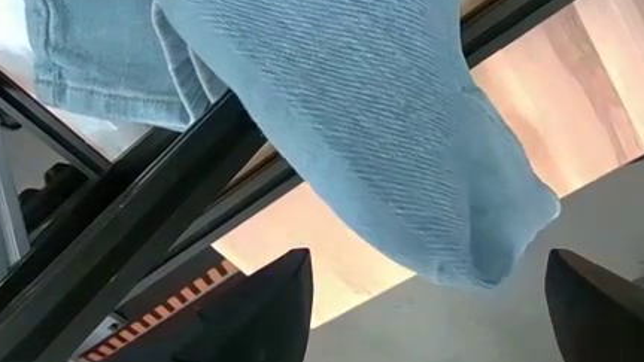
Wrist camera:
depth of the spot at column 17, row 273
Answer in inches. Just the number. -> 8.6
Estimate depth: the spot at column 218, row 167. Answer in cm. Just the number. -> 16.0
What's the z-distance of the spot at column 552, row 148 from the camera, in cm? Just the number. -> 27.7
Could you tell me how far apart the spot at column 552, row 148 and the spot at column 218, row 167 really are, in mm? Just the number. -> 209
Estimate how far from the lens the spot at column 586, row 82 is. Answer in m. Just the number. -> 0.254
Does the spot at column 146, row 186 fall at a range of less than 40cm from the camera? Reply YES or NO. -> YES.
